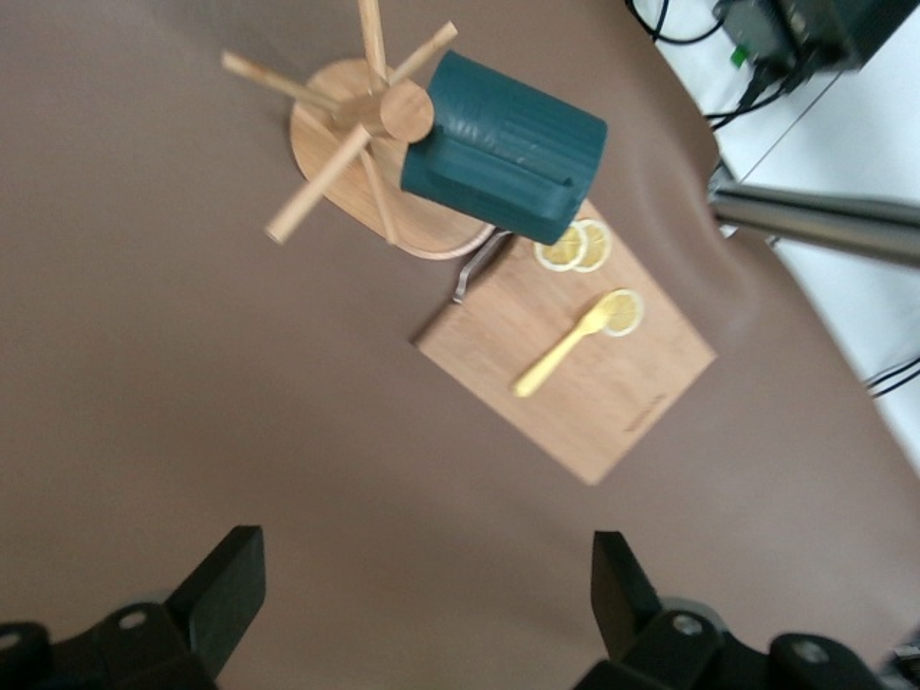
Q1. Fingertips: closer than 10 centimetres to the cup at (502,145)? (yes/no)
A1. no

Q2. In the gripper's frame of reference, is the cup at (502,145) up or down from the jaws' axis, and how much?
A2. up 15.0 centimetres

